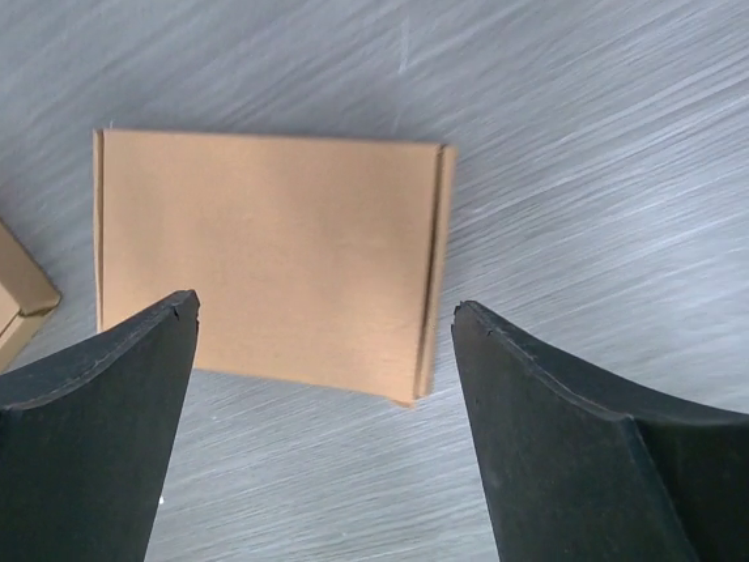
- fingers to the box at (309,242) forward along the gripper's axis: 91 mm
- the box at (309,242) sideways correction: left by 10 mm
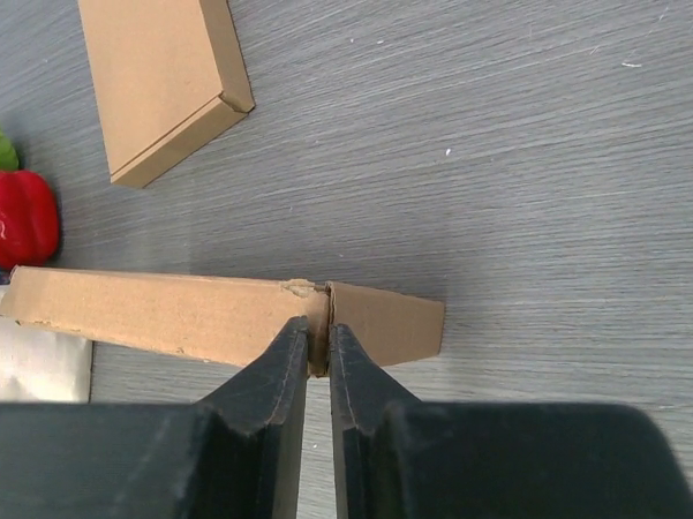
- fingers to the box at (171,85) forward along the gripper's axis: 247 mm
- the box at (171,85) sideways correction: left by 116 mm
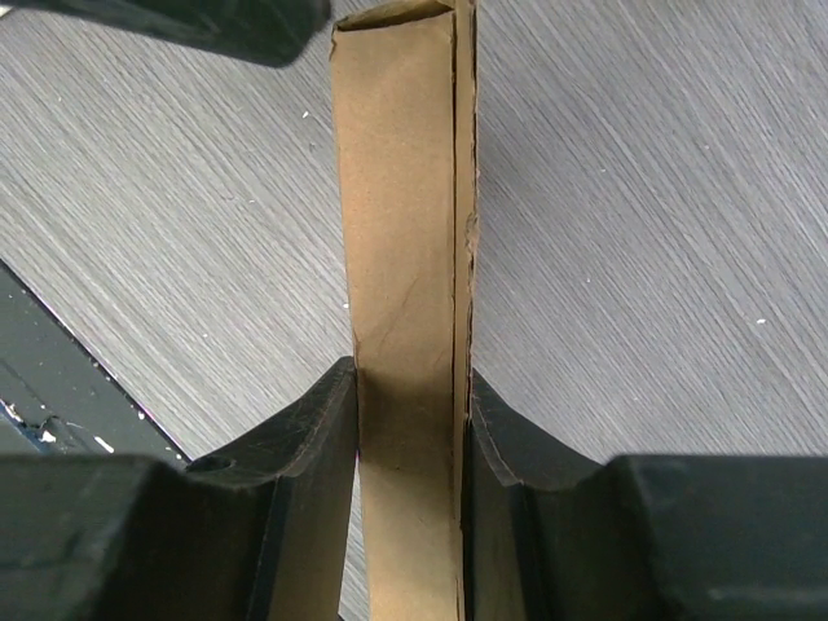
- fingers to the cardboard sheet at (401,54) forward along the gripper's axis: 26 mm
